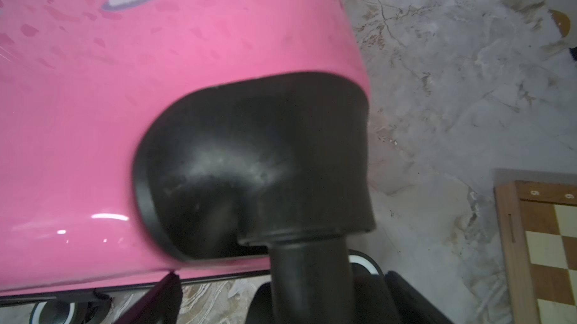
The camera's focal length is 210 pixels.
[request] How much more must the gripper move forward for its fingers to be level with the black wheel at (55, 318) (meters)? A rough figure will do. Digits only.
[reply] 0.07
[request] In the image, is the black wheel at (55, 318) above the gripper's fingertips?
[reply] no
